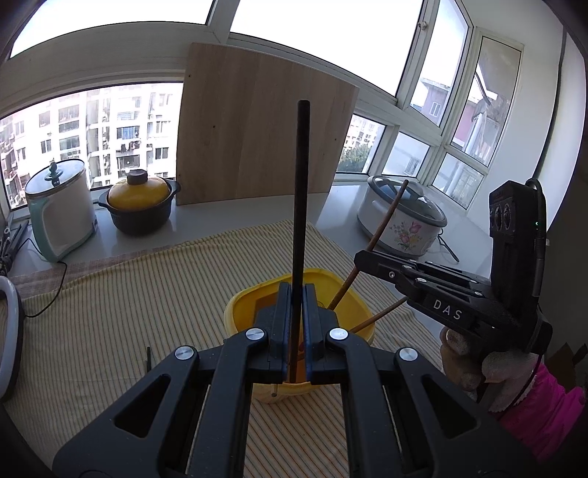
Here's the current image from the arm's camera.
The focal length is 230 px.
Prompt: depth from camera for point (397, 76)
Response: About 0.830 meters.

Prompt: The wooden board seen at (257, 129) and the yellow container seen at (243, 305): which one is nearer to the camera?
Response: The yellow container.

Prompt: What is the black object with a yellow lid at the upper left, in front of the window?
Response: A cooking pot

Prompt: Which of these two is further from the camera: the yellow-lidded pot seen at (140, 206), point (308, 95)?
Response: Point (308, 95).

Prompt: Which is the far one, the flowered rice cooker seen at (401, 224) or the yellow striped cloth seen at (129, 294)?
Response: The flowered rice cooker.

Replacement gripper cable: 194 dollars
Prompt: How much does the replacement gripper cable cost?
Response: 194 dollars

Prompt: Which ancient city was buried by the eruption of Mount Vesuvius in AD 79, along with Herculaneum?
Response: Pompeii

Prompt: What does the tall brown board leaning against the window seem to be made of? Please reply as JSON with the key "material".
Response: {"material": "wood"}

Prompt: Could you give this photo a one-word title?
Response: Kitchenware

